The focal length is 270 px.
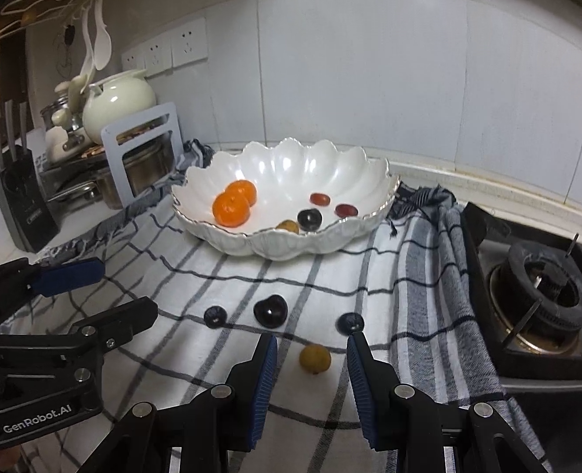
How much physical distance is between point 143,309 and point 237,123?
443mm

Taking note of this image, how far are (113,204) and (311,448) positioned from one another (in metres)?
0.537

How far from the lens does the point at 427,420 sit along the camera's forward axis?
54mm

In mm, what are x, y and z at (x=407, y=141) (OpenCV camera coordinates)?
(188, -163, 401)

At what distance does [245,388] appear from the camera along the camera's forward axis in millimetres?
77

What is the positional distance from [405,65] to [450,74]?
7.2 cm

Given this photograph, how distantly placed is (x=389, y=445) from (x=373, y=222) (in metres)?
0.225

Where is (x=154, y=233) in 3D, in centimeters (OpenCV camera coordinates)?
(-20.4, -0.9, 36.7)

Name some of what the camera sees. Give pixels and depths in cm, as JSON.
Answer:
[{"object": "checked cloth", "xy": [237, 456], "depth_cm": 13.1}, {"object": "stove burner", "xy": [540, 298], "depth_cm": 15.1}, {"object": "loose longan", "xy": [314, 359], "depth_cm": 17.8}]

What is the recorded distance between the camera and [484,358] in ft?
0.434

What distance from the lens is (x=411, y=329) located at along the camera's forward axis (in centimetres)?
19.1

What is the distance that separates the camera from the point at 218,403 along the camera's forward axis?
0.067 m

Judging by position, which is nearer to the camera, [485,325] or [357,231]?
[485,325]

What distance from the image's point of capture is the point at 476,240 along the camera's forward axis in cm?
25.2

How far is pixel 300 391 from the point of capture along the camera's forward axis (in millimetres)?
171

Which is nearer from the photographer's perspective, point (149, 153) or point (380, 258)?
point (380, 258)

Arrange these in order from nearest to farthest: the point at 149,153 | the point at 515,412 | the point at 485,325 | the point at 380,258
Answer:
1. the point at 515,412
2. the point at 485,325
3. the point at 380,258
4. the point at 149,153

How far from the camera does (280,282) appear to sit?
0.267 meters
